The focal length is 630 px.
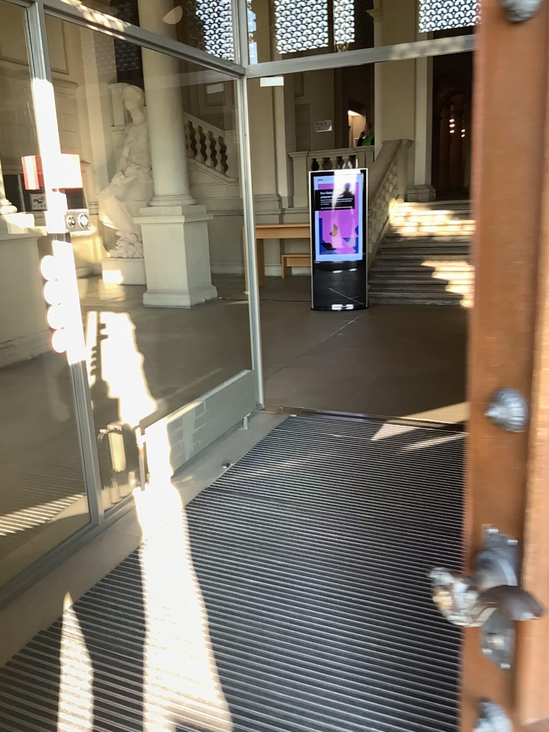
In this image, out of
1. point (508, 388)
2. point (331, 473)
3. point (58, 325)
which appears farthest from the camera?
point (331, 473)

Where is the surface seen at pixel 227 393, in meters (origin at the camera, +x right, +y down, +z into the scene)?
(-0.30, 0.18, 4.03)

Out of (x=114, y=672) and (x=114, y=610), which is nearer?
(x=114, y=672)

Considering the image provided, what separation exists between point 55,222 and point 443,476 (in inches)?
93.1

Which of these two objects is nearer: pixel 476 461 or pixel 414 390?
pixel 476 461

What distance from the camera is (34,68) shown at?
2.49m

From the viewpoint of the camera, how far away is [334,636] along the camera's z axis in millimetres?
2251

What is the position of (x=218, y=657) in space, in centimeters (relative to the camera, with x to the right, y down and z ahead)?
(-19, 99, 217)

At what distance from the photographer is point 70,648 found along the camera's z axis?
87.5 inches

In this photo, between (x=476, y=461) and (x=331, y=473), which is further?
(x=331, y=473)

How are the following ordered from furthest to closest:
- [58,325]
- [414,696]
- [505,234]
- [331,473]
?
[331,473] > [58,325] > [414,696] > [505,234]

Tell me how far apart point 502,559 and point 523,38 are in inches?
26.7

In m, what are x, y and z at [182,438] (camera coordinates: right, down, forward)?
(-0.53, 0.41, 3.62)

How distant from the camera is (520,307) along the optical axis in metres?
0.80

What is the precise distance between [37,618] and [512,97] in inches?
94.0

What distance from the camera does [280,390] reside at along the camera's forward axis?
196 inches

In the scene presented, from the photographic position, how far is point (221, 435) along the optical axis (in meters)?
4.09

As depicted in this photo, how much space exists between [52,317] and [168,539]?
1136 millimetres

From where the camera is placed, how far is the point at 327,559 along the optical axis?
2.72 metres

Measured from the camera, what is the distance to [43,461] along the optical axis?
386 centimetres

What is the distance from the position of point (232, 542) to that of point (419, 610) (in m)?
0.90

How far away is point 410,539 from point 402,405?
5.94 feet

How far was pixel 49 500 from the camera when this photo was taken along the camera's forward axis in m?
3.37
